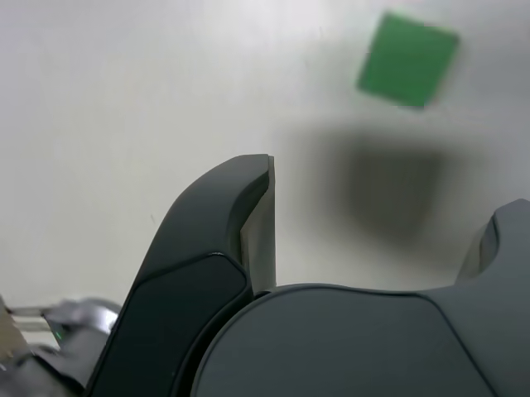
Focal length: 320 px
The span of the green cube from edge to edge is 2.0 inches.
